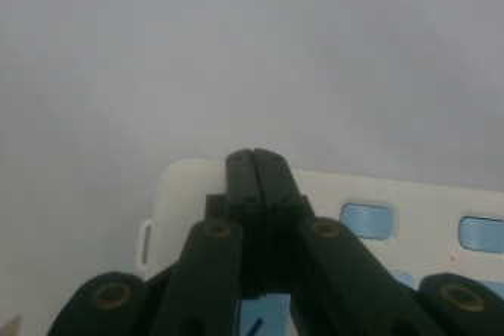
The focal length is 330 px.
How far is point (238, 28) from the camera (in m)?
0.156
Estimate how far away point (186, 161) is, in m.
0.120
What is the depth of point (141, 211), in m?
0.144
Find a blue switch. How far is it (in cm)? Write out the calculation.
Position in the image: (367, 218)
Opposite edges: (340, 218), (391, 224)
Span in pixels = √((391 − 340)² + (224 − 218)²) = 51 px
Real span ≈ 1.8 cm
Distance from the camera = focal length × real span ÷ span in pixels = 330 × 1.8 ÷ 51 = 11.6 cm
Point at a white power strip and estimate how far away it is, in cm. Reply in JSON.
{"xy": [432, 220], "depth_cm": 11.6}
